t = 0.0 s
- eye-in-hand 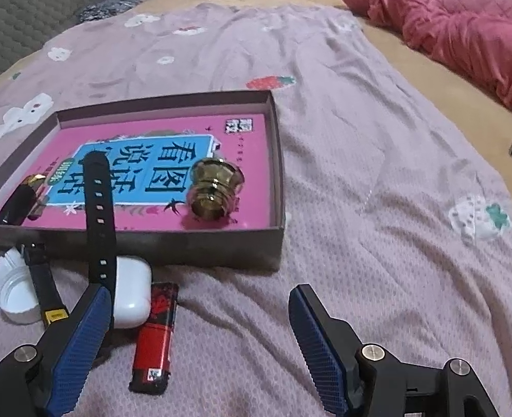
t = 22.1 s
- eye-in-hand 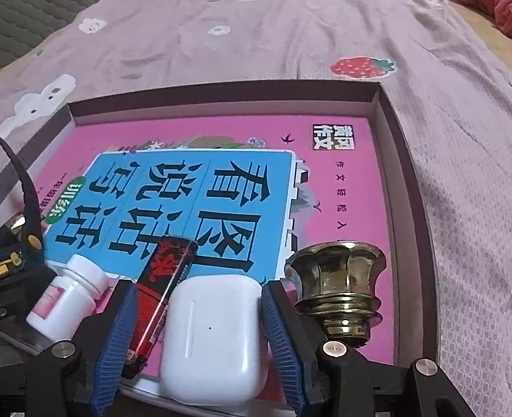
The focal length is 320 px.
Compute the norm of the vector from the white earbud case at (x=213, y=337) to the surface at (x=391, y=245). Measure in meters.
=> 0.10 m
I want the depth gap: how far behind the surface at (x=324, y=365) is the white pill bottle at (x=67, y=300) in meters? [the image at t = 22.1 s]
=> 0.06 m
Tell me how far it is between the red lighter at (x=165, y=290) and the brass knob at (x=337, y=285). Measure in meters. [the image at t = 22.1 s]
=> 0.08 m
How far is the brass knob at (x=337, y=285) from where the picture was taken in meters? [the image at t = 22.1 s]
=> 0.11 m
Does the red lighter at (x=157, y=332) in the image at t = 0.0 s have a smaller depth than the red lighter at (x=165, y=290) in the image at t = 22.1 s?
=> No
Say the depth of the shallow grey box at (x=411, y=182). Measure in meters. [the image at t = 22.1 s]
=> 0.15 m
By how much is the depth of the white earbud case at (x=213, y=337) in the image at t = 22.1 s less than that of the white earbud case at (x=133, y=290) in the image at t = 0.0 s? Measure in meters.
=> 0.07 m
